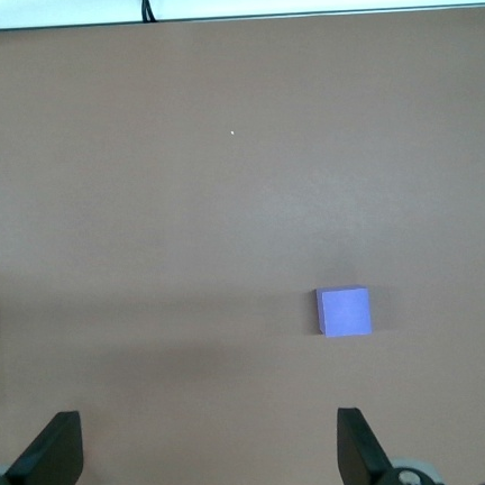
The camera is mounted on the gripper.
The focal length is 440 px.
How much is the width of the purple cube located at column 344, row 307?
6.3 cm
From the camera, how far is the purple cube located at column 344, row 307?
56.3 cm
